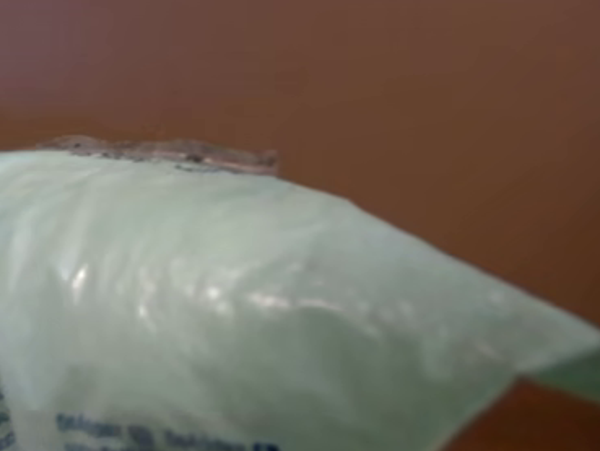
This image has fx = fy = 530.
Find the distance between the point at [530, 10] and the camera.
27.4 cm.
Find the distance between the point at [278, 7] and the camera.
25.2 cm.
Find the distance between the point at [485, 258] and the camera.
39.5 cm.
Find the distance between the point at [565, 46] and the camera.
28.9 cm.
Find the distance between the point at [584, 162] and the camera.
34.4 cm.
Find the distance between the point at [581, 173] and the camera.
35.0 cm.
